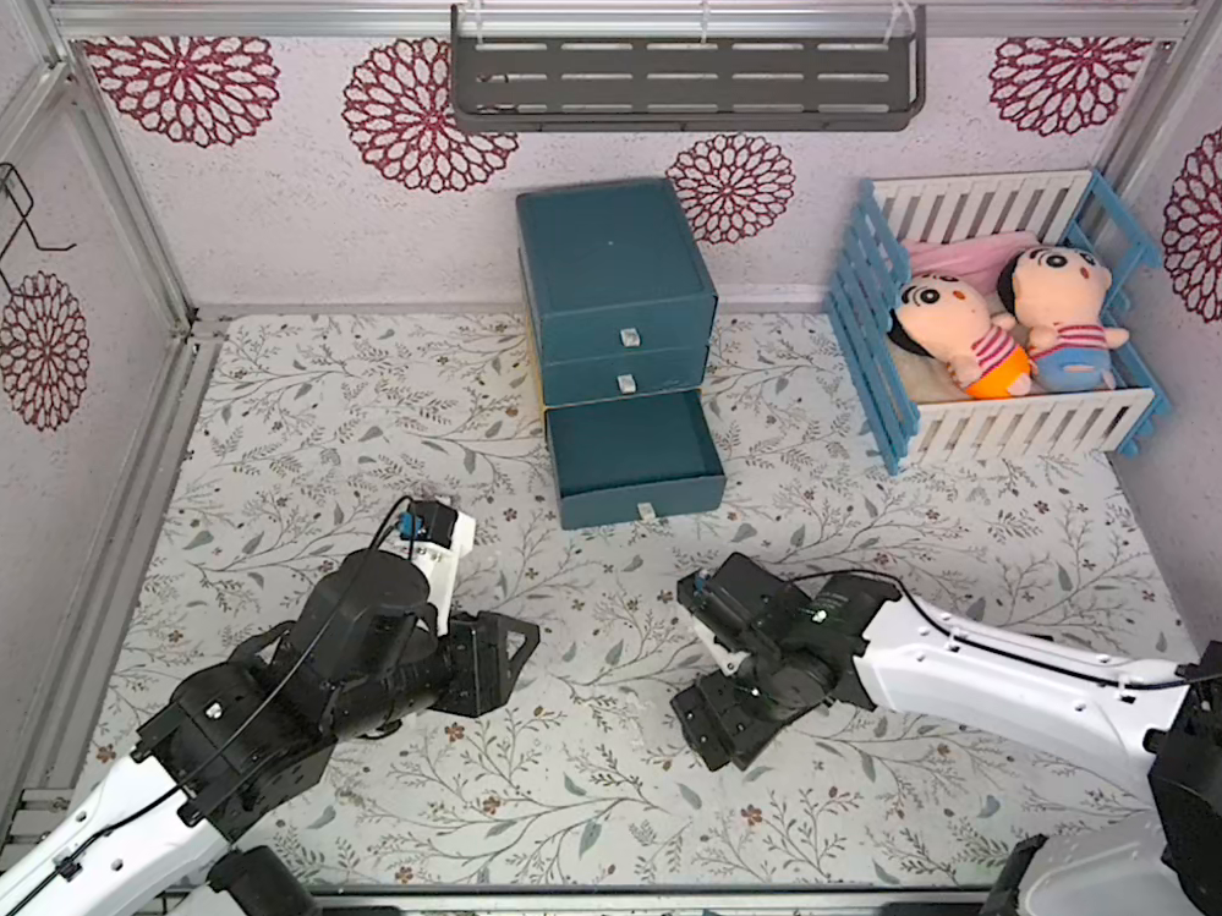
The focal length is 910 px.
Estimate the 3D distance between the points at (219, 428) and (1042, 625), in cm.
96.3
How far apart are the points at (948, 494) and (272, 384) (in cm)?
83.7
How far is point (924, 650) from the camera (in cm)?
56.2
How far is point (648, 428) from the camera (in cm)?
111.0
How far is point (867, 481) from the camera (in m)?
1.07
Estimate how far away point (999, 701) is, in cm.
52.4
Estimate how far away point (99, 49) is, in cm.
99.1
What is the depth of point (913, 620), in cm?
58.2
